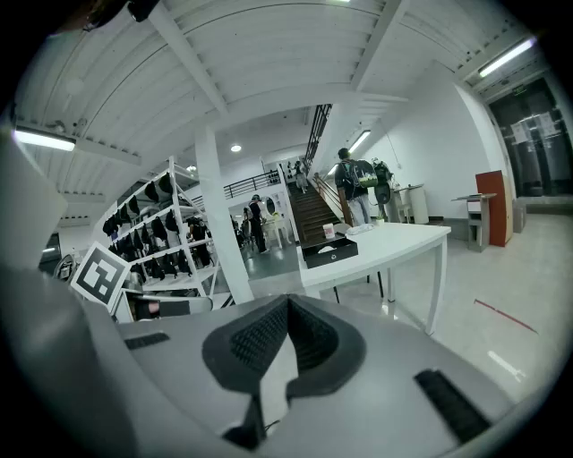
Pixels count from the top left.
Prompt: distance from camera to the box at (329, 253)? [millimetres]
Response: Roughly 565 mm

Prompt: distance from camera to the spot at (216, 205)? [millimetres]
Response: Roughly 1622 mm

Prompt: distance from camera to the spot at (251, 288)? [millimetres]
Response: Roughly 1915 mm

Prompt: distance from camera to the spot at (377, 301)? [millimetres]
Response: Roughly 1139 mm

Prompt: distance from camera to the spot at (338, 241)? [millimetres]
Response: Roughly 689 mm

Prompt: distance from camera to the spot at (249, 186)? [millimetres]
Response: Roughly 6241 mm

